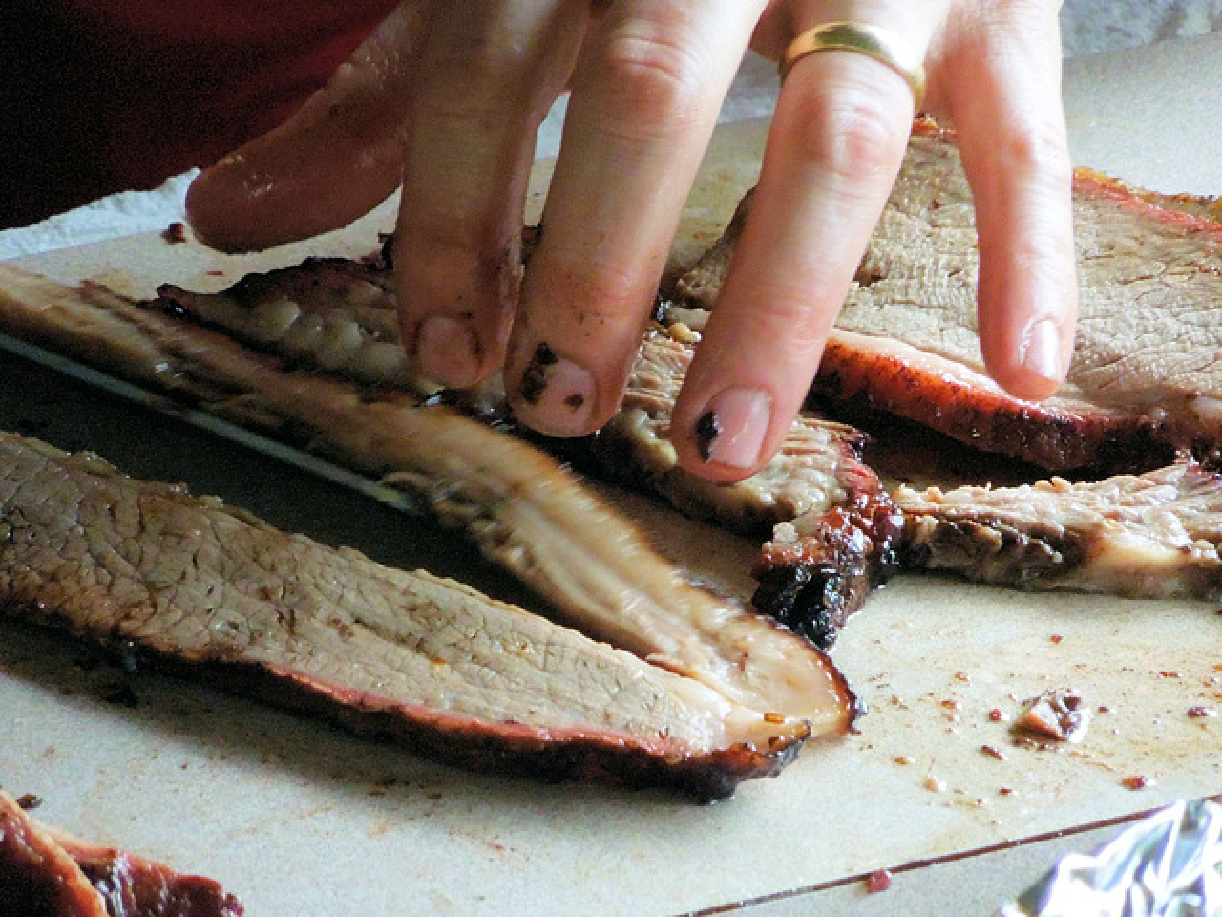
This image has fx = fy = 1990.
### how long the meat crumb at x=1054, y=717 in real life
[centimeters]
1.2 cm

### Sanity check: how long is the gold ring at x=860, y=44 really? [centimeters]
2.0 cm

